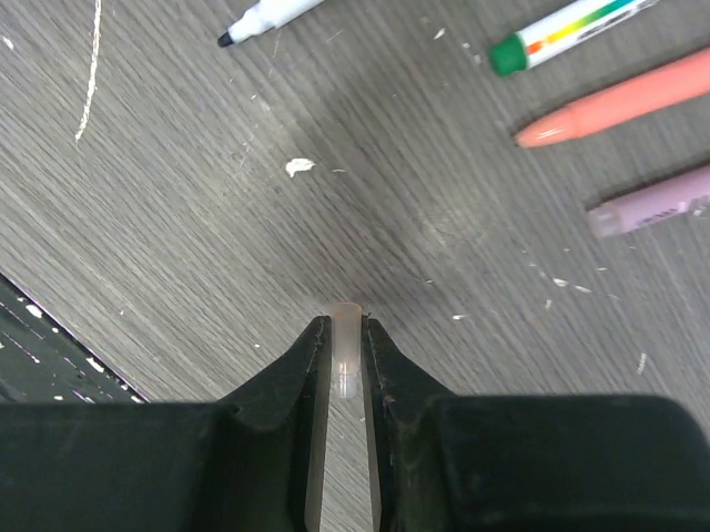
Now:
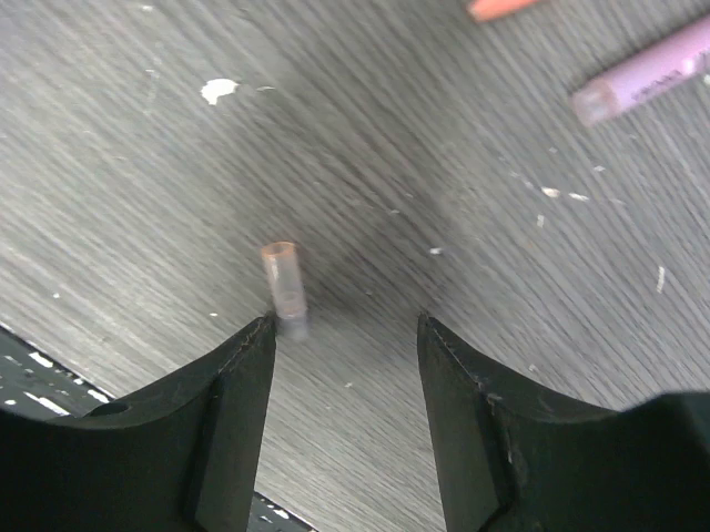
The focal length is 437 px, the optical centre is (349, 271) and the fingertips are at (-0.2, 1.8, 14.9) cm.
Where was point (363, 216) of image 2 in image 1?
[401, 281]
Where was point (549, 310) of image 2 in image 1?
[545, 377]
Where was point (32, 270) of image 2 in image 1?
[105, 289]
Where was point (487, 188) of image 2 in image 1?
[508, 273]
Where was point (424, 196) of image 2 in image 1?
[455, 272]
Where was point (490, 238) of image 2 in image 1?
[505, 313]
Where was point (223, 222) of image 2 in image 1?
[281, 271]
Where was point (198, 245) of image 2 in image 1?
[255, 287]
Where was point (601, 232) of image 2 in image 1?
[597, 319]
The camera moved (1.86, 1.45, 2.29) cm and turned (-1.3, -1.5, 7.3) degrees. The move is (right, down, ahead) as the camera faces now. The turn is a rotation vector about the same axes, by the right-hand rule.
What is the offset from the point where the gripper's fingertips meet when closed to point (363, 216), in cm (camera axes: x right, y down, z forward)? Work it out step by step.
In image 1: (401, 281)
Lens distortion: small
Corrected for the turn = (401, 281) rotated by (1.3, 1.5, -7.3) degrees = (413, 264)
Shift in x = 413 − 363 = 50 px
Pixels from centre = 413 − 349 = 64 px
Depth = (focal length × move right − pixels from centre × move ahead) ÷ shift = (437 × 1.86 − 64 × 2.29) ÷ 50 = (812.82 − 146.56) ÷ 50 = 666.26 ÷ 50 = 13.3 cm
Right of the camera = (x − centre x) × depth ÷ focal length = (363 − 349) × 13.3 ÷ 437 = 0.4 cm
Down from the camera = (y − centre y) × depth ÷ focal length = (216 − 271) × 13.3 ÷ 437 = -1.7 cm
From the fingertips = (right, down, depth) − fingertips = (0.4, -1.7, 13.3) − (-0.2, 1.8, 14.9) = (0.6, -3.5, -1.6) cm
Is that point where the fingertips would close? no
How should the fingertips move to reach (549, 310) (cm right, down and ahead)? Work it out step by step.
In image 1: (545, 377)
Lens distortion: small
Corrected for the turn = (545, 377) rotated by (1.3, 1.5, -7.3) degrees = (569, 341)
Shift in y = 341 − 310 = 31 px
Pixels from centre = 341 − 271 = 70 px
Depth = (focal length × move down − pixels from centre × move ahead) ÷ shift = (437 × 1.45 − 70 × 2.29) ÷ 31 = (633.65 − 160.3) ÷ 31 = 473.35 ÷ 31 = 15.3 cm
Right of the camera = (x − centre x) × depth ÷ focal length = (549 − 349) × 15.3 ÷ 437 = 7.0 cm
Down from the camera = (y − centre y) × depth ÷ focal length = (310 − 271) × 15.3 ÷ 437 = 1.4 cm
From the fingertips = (right, down, depth) − fingertips = (7.0, 1.4, 15.3) − (-0.2, 1.8, 14.9) = (7.2, -0.4, 0.4) cm
Is that point where the fingertips would close? no
